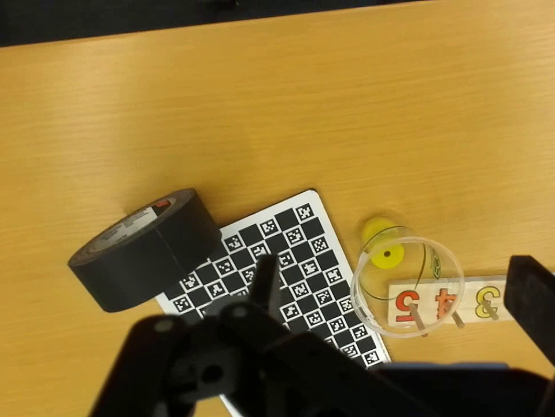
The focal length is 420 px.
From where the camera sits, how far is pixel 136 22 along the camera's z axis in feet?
3.733

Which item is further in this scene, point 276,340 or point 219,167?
point 219,167

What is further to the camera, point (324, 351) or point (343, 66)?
point (343, 66)

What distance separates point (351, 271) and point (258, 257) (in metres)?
0.103

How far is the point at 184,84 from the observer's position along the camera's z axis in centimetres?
40.2

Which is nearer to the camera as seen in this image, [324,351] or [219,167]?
[324,351]

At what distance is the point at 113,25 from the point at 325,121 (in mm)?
959

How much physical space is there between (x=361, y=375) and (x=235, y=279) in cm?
37.8

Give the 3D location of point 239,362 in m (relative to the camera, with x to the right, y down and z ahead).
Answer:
(-0.010, 0.041, 0.114)

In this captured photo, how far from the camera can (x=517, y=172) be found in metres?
0.414

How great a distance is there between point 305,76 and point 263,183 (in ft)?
0.366

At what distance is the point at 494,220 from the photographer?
43.3 centimetres

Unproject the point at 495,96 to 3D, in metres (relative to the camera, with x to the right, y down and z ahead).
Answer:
(0.208, -0.107, 0.389)

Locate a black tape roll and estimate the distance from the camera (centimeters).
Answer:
[144,249], 33.4 centimeters

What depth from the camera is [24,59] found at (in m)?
0.402

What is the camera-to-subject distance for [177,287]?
1.499 feet

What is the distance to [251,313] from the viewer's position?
114 mm

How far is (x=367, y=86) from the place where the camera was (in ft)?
1.290
